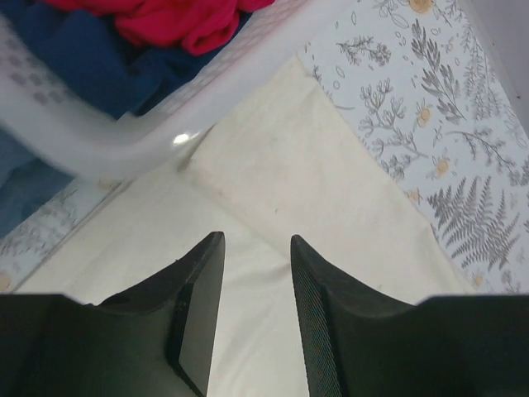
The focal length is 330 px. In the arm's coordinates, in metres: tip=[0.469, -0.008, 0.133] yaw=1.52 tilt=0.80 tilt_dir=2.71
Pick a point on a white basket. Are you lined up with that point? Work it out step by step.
White basket: at (94, 146)
Where the gripper would land if lowered vertically: (204, 204)
Offset right in the image ~ -0.065 m
Offset up in the image ~ 0.043 m
Image right, in the arm's axes = (cos(yaw), sin(yaw)) = (cos(1.52), sin(1.52)) = (0.051, 0.999)
Image up, in the arm's axes = (-sin(yaw), cos(yaw)) = (-0.999, 0.051)
Move = offset right * image right + offset up * image up = -0.065 * (0.051, 0.999) + 0.043 * (-0.999, 0.051) = (-0.046, -0.063) m
Target = tip + move = (0.469, -0.008) + (-0.046, -0.063) = (0.423, -0.071) m
Distance to move = sqrt((-0.046)**2 + (-0.063)**2) = 0.078 m
Lined up (within 0.02 m)? 0.078 >= 0.02, so no
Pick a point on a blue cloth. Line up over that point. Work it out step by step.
Blue cloth: at (120, 78)
Where the gripper would land if lowered vertically: (204, 204)
Offset right in the image ~ -0.055 m
Offset up in the image ~ 0.074 m
Image right, in the arm's axes = (cos(yaw), sin(yaw)) = (cos(1.52), sin(1.52)) = (0.051, 0.999)
Image up, in the arm's axes = (-sin(yaw), cos(yaw)) = (-0.999, 0.051)
Move = offset right * image right + offset up * image up = -0.055 * (0.051, 0.999) + 0.074 * (-0.999, 0.051) = (-0.077, -0.051) m
Target = tip + move = (0.469, -0.008) + (-0.077, -0.051) = (0.392, -0.059) m
Distance to move = sqrt((-0.077)**2 + (-0.051)**2) = 0.092 m
Lined up to begin with (within 0.02 m)? 0.092 >= 0.02, so no
